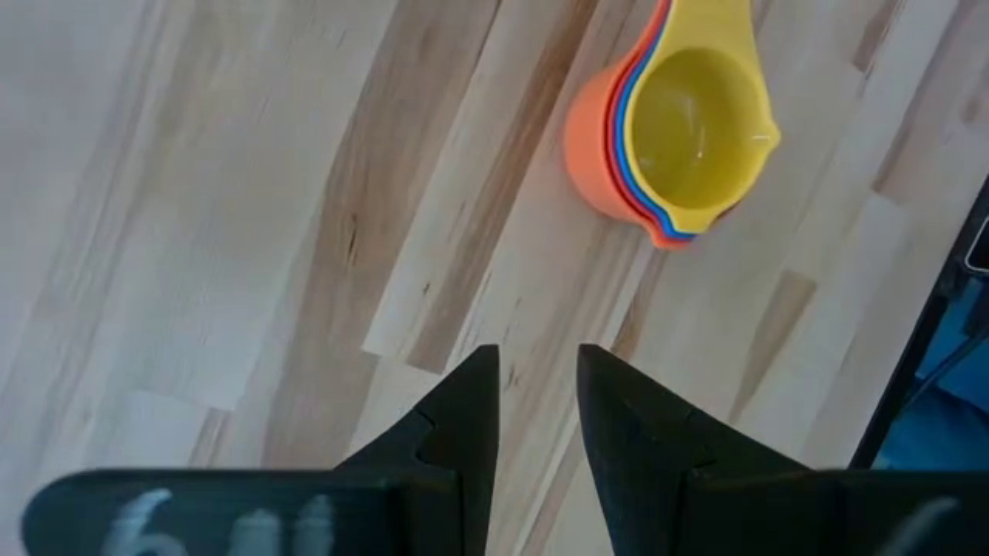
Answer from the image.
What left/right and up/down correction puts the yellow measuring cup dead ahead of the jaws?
right 8.9 cm, up 4.1 cm
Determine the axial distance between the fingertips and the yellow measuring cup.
about 15.7 cm
